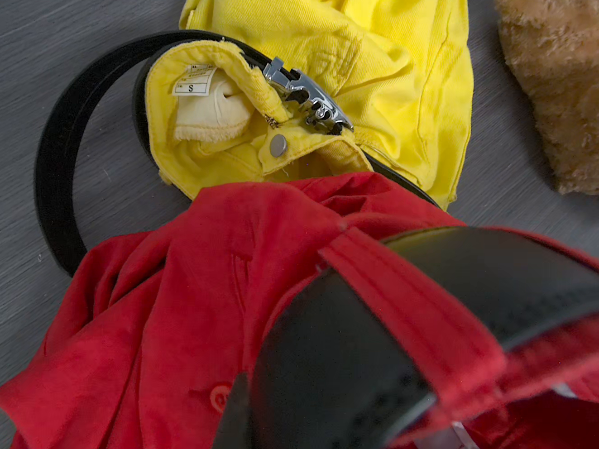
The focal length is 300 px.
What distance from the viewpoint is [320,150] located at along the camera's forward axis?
9.13 inches

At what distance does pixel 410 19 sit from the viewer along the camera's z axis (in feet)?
0.864

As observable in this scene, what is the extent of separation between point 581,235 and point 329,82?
1.222ft

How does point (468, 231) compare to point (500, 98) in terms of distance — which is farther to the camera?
point (500, 98)

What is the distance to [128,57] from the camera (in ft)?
0.726

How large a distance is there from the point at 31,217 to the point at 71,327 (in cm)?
12.5

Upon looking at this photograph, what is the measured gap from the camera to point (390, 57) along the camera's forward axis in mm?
254

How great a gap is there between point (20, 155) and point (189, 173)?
0.148 m

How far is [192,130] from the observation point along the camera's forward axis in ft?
0.740

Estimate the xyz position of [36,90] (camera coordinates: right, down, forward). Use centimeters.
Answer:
(-22.8, -10.9, 23.4)

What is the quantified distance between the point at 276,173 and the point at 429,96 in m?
0.162

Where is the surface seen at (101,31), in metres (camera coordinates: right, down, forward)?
(-0.184, -0.168, 0.257)

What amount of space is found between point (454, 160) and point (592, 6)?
0.191m

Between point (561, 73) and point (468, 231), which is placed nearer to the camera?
point (468, 231)

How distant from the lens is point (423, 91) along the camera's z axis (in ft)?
0.941

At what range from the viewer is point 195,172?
232 mm

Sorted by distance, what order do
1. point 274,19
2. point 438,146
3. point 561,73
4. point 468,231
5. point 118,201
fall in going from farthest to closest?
point 561,73, point 438,146, point 118,201, point 274,19, point 468,231

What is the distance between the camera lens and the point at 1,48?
0.752 feet

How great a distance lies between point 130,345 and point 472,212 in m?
0.357

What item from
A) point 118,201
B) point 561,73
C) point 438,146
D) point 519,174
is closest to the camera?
point 118,201

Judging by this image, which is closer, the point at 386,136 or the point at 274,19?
the point at 274,19

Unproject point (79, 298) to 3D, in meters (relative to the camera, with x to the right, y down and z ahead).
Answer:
(-0.131, 0.041, 0.165)

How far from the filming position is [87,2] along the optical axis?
256 millimetres
